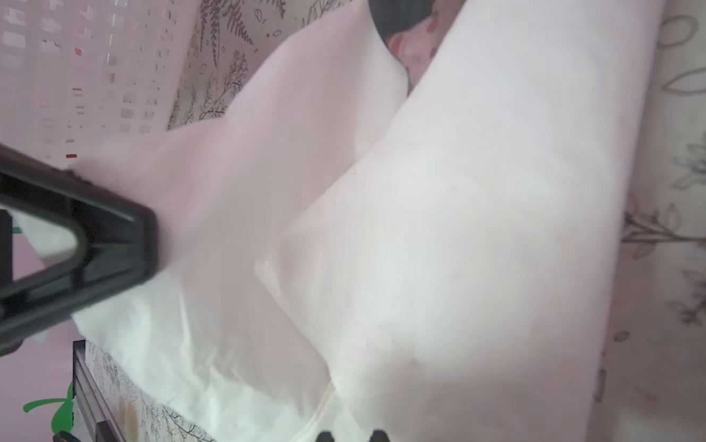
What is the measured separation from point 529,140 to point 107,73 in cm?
25.0

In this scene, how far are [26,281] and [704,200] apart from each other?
137 mm

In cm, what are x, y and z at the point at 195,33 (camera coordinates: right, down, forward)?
(-10.5, -11.6, 25.0)

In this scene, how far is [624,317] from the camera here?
0.254 ft

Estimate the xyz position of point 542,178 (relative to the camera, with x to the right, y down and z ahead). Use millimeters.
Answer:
(39, -8, 76)

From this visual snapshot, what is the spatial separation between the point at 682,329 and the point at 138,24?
0.281 meters

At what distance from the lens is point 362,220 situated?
0.101m

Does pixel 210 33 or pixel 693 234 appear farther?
pixel 210 33

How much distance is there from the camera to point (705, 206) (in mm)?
70

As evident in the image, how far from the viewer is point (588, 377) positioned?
2.88 inches

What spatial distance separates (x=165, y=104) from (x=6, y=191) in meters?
0.215

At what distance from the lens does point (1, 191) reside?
0.074 m

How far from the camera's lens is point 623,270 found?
7.8 cm

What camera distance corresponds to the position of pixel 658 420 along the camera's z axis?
72mm

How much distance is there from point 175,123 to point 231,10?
9.5 centimetres

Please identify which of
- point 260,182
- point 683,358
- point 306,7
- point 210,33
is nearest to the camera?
point 683,358

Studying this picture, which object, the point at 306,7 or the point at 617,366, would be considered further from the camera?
the point at 306,7

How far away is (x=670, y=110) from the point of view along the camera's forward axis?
75 mm

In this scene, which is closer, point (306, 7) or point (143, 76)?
point (306, 7)

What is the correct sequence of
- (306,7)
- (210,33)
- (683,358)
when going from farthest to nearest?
(210,33) → (306,7) → (683,358)

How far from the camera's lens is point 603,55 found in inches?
2.77

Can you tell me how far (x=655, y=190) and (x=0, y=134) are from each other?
28.7 cm

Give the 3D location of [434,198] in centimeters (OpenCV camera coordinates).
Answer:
(2.0, -0.5, 9.1)
